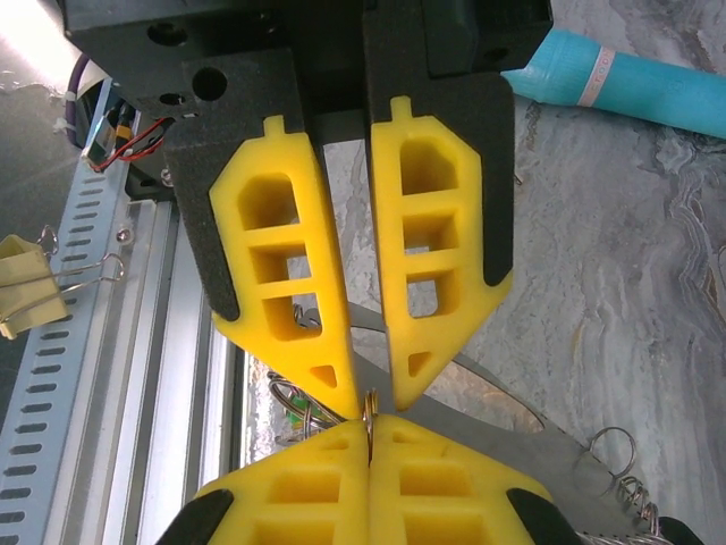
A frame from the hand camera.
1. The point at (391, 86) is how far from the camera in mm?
77 mm
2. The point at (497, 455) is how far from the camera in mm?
209 mm
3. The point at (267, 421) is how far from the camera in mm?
233 mm
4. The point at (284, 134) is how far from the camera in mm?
80 mm
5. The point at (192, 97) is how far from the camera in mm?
81 mm
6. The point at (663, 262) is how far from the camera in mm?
250 mm
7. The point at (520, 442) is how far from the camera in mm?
214 mm
